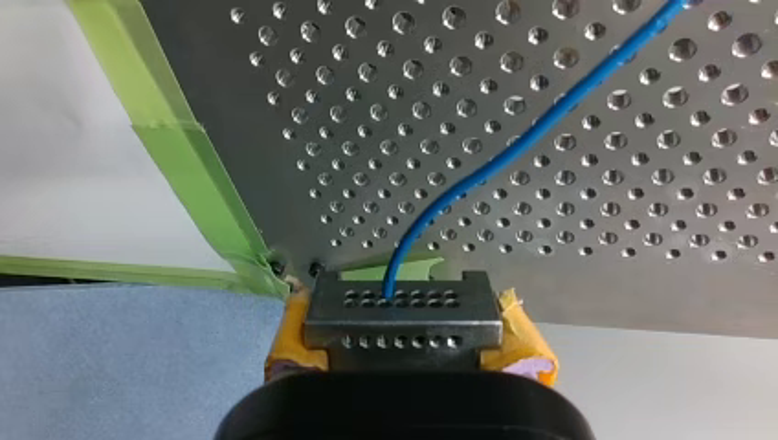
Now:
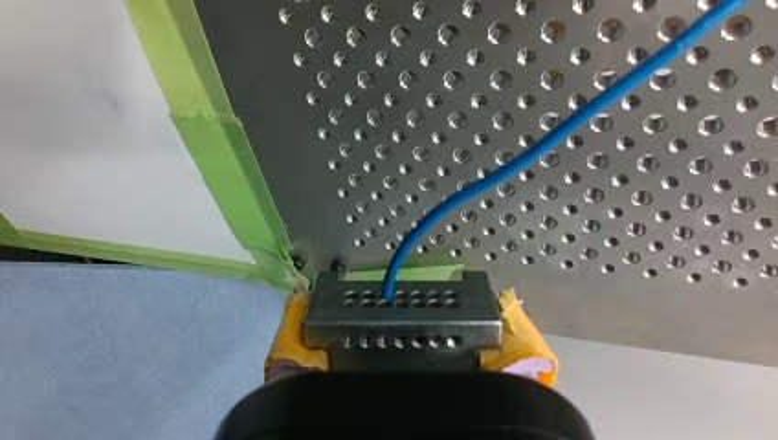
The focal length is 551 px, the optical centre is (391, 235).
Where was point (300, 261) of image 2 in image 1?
[278, 266]
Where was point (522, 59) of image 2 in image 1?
[479, 43]
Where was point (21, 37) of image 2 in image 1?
out of view
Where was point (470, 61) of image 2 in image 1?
[428, 48]
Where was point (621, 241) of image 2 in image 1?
[596, 222]
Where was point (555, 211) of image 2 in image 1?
[528, 197]
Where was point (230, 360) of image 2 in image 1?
[219, 372]
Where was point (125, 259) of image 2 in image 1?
[103, 277]
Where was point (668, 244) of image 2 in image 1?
[644, 222]
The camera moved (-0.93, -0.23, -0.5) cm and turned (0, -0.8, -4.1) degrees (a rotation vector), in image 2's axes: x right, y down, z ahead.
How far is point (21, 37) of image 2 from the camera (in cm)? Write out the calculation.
Same point in image 1: out of view, so can't triangulate
Estimated depth ≈ 30.3 cm
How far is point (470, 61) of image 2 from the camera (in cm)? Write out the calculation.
Same point in image 1: (428, 48)
Lens distortion: small
Corrected for the turn = (428, 48) rotated by (0, 0.8, 4.1) degrees = (449, 51)
Parallax in x = 449 - 470 = -21 px
Pixels from centre = 449 - 391 = 58 px
Depth = (focal length * move right - pixels from centre * move ahead) / parallax = (551 * (-0.93) - 58 * (-0.5)) / (-21) = (-512.43 - (-29)) / (-21) = -483.43 / (-21) = 23.0 cm
